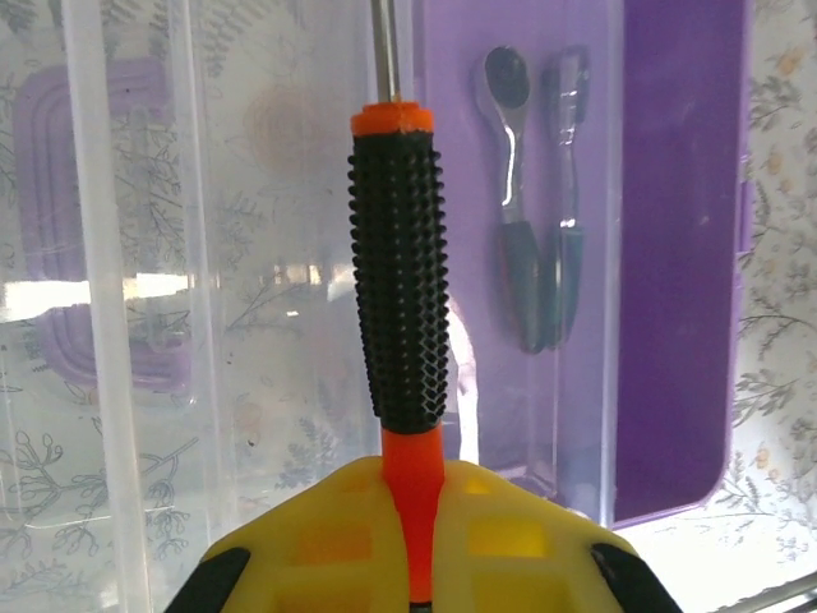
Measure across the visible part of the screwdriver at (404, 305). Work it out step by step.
Actual size: about 1.2 cm
Opposite edges: (359, 307), (446, 304)
Size in the image = sqrt((446 - 359)^2 + (307 - 304)^2) = 87 px
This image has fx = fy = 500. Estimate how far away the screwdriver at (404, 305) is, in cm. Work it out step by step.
Depth = focal length * actual size / size in the image = 500 * 1.2 / 87 = 6.9 cm
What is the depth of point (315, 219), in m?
0.228
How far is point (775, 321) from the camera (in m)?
0.338
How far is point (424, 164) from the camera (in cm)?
6.5
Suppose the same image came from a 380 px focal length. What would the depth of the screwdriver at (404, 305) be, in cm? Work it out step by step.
Depth = focal length * actual size / size in the image = 380 * 1.2 / 87 = 5.2 cm
